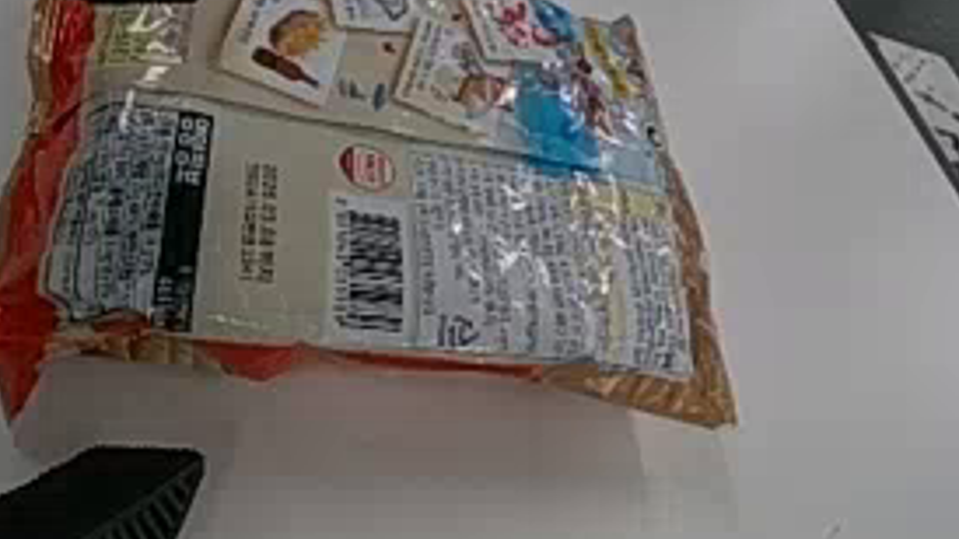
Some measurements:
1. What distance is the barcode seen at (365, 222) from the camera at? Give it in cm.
19.4
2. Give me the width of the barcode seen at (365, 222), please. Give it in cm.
1.6
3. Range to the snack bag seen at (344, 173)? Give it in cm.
19.9
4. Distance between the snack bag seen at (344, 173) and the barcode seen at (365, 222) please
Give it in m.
0.015
